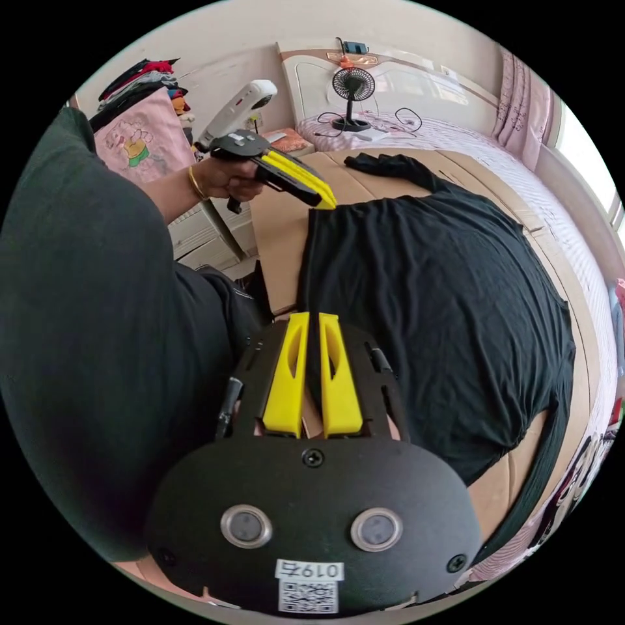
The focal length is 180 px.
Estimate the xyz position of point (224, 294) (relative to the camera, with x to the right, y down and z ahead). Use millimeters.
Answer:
(-129, -33, 243)

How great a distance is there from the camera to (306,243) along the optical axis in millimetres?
308

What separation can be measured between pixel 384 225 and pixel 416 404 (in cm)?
28.9

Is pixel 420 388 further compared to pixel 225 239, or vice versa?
pixel 225 239

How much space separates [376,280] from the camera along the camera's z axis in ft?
0.835

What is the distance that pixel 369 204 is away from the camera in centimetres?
31.4

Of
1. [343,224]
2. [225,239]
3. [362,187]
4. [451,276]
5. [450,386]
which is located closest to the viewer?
[450,386]

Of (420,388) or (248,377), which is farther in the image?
(420,388)

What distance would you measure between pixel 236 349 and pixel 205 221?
964 mm

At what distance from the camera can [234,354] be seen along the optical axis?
0.667ft

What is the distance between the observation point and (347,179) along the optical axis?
0.391m

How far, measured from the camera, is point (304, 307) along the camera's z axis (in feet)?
0.848

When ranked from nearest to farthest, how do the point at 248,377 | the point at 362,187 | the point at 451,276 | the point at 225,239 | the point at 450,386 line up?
the point at 248,377 < the point at 450,386 < the point at 451,276 < the point at 362,187 < the point at 225,239

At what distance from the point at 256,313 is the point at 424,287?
10.30 inches

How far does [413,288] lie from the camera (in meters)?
0.243

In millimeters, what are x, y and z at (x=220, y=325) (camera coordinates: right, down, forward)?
(-113, 10, 202)

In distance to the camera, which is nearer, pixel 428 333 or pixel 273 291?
pixel 428 333

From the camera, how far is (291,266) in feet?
0.994

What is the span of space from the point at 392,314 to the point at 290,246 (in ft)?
0.709

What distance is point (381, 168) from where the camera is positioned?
373 millimetres

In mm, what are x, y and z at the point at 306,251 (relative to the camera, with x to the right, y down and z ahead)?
(-15, -113, 301)

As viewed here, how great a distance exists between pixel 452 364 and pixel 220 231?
3.825 feet

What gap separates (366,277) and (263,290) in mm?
171
